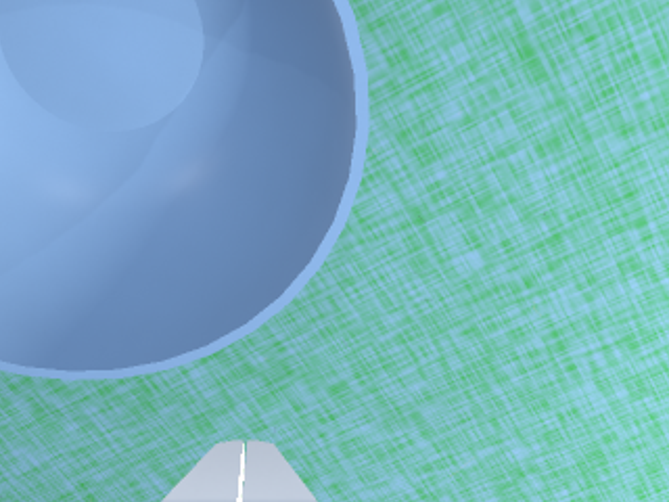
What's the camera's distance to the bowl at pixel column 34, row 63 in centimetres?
26.4 cm.

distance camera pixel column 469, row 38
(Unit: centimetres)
26.4 cm.

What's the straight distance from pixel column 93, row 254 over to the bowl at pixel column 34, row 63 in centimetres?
5.9 cm.

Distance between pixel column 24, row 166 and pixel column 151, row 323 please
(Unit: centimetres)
6.5 cm.

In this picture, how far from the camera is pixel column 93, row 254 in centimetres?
27.1 cm.

